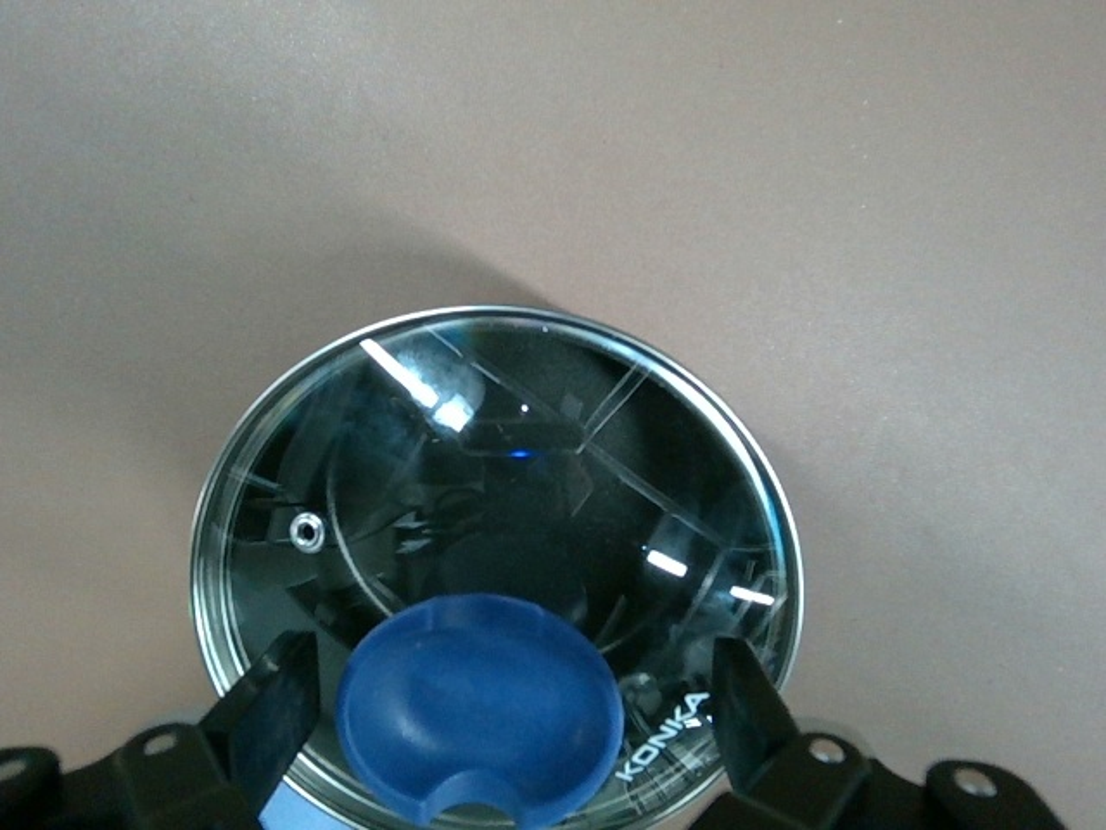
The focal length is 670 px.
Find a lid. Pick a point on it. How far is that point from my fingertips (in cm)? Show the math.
Where the fingertips would meet: pixel (516, 675), depth: about 16.4 cm
Lid: pixel (524, 453), depth: about 22.9 cm
Forward = object depth - fingertip depth = 22.9 - 16.4 = 6.5 cm
Right of the fingertips: about -0.1 cm
Down from the fingertips: about -5.2 cm
Distance = sqrt(forward^2 + right^2 + down^2) = sqrt(6.5^2 + (-0.1)^2 + (-5.2)^2) = 8.3 cm
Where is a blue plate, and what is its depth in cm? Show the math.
Location: (477, 701)
Edges: (337, 704), (622, 717)
Span in pixels = sqrt((622 - 337)^2 + (717 - 704)^2) = 285 px
Real span: about 6.0 cm
Distance from the camera = focal length * real span / span in pixels = 670 * 6.0 / 285 = 14.1 cm
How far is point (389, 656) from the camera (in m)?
0.141
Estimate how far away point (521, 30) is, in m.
0.230
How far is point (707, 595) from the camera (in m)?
0.212
